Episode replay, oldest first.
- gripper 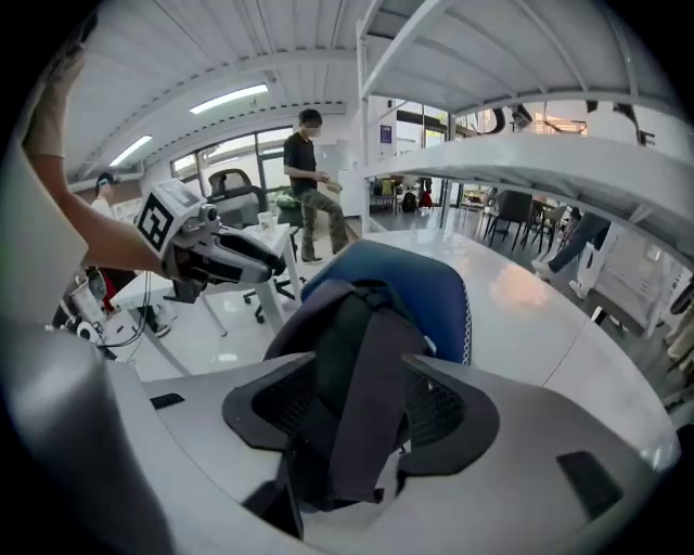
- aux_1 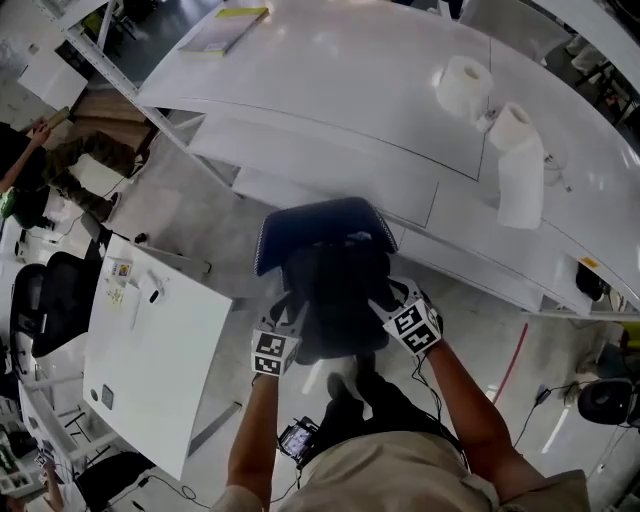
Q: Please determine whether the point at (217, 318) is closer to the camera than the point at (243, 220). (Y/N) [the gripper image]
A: N
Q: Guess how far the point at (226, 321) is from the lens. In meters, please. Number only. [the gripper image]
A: 1.29
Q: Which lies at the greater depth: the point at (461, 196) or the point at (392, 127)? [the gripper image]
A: point at (461, 196)
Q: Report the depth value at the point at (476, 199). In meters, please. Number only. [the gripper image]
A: 4.42
